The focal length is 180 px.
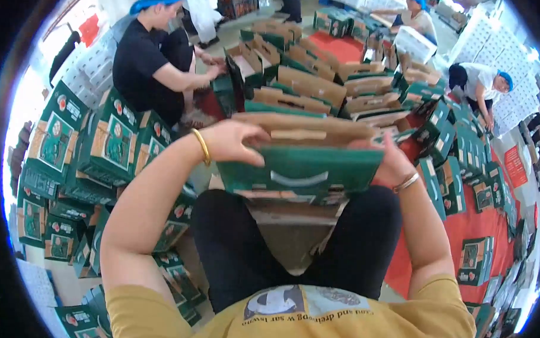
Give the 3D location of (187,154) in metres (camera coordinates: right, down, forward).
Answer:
(-0.124, -0.022, 0.257)

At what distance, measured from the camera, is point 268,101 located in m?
0.71

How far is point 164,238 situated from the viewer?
0.56m

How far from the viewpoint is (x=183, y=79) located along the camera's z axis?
62.8 cm

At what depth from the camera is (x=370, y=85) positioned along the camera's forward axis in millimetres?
705

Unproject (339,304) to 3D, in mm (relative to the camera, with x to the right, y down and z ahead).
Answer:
(97, 196, 196)

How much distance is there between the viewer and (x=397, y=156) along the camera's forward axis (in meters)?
0.28

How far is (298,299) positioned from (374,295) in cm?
29.1

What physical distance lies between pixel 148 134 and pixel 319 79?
79.6cm

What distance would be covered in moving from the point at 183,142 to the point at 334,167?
0.27 meters

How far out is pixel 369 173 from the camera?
333 millimetres

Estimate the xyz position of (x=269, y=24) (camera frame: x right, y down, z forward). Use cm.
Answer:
(-2.5, -89.5, 88.1)

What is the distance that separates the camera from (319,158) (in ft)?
1.10

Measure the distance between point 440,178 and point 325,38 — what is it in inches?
59.65

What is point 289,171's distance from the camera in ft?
1.15

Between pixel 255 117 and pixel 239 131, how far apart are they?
0.05 m

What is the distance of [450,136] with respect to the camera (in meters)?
0.66

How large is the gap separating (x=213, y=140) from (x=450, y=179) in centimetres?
111.6
